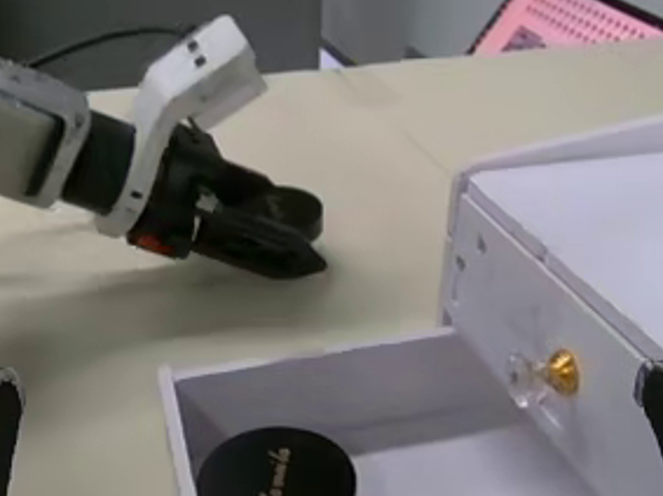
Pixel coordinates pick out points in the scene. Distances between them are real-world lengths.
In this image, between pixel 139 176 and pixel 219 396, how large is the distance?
0.458 feet

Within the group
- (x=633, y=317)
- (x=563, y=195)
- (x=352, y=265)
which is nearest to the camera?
(x=633, y=317)

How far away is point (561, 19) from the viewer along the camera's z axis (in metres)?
1.281

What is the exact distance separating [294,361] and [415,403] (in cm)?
5.5

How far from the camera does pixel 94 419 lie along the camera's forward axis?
38.2 centimetres

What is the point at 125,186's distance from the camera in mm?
429

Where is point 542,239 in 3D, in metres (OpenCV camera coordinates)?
(0.064, -0.002, 0.290)

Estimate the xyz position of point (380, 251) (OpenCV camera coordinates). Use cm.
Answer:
(2.7, 0.2, 52.3)

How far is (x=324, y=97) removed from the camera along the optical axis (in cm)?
73.9

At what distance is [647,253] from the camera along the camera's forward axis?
11.25 inches

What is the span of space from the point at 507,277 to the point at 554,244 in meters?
0.023

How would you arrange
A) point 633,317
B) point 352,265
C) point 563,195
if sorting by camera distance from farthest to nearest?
point 352,265 > point 563,195 > point 633,317

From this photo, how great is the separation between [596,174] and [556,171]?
0.55 inches

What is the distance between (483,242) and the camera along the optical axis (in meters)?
0.316

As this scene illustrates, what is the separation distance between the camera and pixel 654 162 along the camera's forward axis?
34.3 centimetres

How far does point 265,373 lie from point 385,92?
45.4 centimetres

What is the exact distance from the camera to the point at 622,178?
1.082 ft

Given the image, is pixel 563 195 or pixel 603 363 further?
pixel 563 195

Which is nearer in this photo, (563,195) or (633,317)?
(633,317)

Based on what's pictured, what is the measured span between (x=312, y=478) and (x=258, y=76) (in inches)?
8.26

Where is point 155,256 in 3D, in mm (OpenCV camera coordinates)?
(-97, 4, 505)

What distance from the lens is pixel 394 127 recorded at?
689 mm
